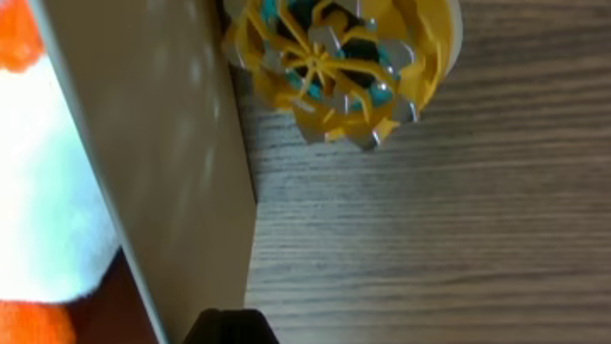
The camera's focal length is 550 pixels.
Q: I'd like the distance from the camera to point x=308, y=14. Give it in millimetres. Roughly is fine.
A: 120 mm
Q: Estimate the camera's range to point x=397, y=155. Give it in millimetres. Roughly is fine.
A: 179 mm
Q: Estimate how far from the lens point x=307, y=138 is. Give it in millimetres. Roughly is fine.
A: 143 mm
Q: Of point x=467, y=252 and point x=603, y=143, is the latter farther from the camera? Return a boolean.
A: false
Q: What is the depth value of point x=257, y=225 (millimetres)? Roughly is fine.
A: 199 mm
